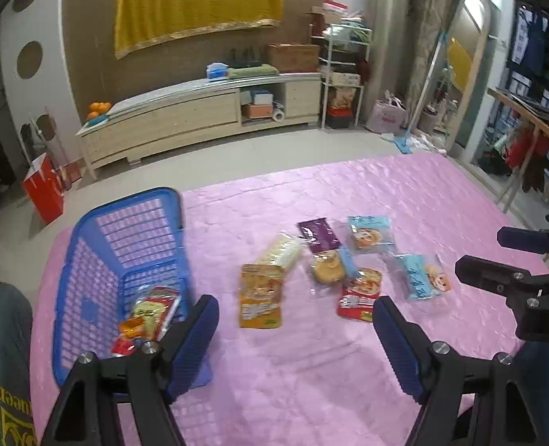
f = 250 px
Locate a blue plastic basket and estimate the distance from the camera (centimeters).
column 122, row 211, 31 centimetres

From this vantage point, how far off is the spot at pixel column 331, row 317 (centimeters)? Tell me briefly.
Looking through the camera, the spot at pixel column 331, row 317 is about 31 centimetres away.

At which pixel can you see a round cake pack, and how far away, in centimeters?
column 328, row 269, 34 centimetres

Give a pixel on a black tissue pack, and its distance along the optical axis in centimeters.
No black tissue pack in view, so I can't say.

